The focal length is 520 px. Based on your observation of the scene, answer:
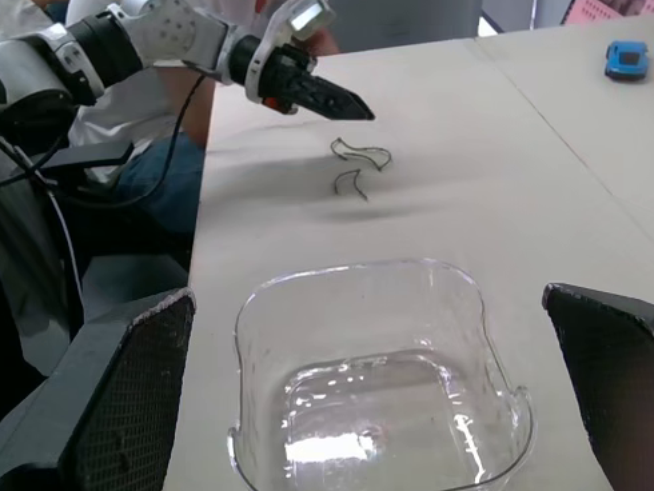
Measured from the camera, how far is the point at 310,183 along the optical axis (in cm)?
53.7

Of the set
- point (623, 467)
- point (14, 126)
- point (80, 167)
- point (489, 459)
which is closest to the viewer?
point (623, 467)

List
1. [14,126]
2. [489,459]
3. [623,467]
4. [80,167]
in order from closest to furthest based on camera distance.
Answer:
[623,467] → [489,459] → [14,126] → [80,167]

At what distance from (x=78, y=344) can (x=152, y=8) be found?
466mm

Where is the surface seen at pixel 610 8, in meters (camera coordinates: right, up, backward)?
(0.540, 0.451, -1.000)

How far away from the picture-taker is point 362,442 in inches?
12.61

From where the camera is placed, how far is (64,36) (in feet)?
1.448

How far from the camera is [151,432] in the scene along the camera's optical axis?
7.4cm

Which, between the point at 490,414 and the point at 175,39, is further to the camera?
the point at 175,39

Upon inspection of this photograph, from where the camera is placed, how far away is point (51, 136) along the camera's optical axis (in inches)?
17.59

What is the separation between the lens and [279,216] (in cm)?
50.2

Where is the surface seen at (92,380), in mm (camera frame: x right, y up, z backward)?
(-28, -16, -63)

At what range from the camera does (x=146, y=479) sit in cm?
7.1

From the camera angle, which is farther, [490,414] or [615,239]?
[615,239]

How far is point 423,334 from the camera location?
0.370m

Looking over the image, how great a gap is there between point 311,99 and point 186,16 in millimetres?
135

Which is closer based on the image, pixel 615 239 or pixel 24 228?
pixel 615 239

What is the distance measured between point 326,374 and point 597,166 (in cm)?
34.7

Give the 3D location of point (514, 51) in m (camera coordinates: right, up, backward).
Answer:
(0.262, 0.271, -0.736)

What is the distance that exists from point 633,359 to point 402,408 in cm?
27.6

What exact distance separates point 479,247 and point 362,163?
171 millimetres

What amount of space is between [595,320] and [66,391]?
0.078m

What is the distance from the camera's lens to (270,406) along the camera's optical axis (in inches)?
13.64
